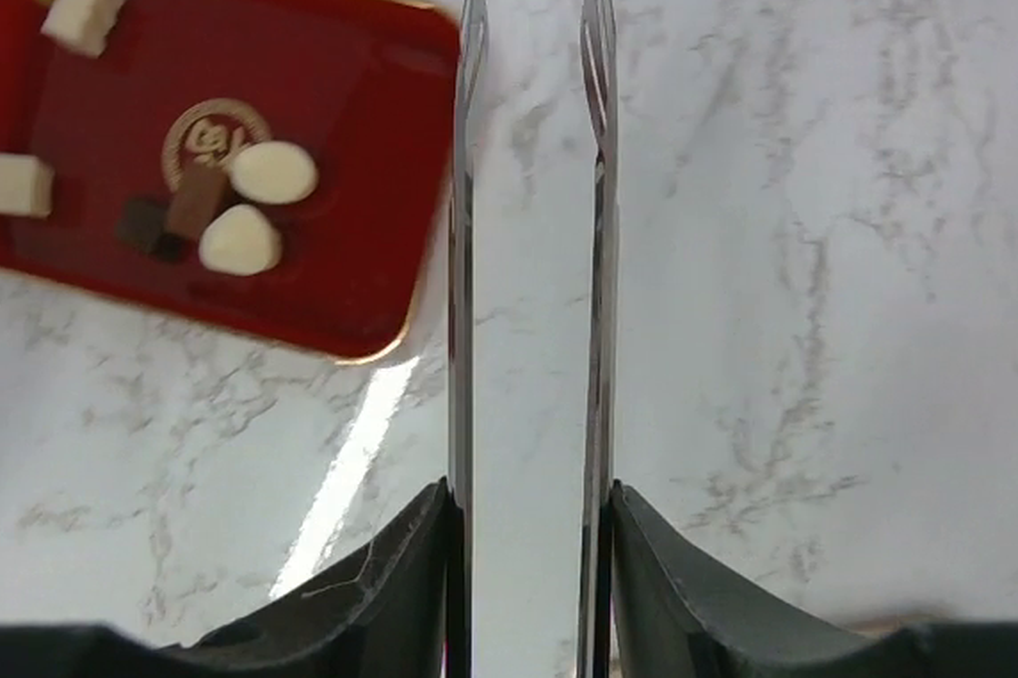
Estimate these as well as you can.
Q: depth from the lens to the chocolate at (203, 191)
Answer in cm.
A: 32.1 centimetres
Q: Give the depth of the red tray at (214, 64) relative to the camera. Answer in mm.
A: 338 millimetres
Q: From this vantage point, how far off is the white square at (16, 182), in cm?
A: 32.8 centimetres
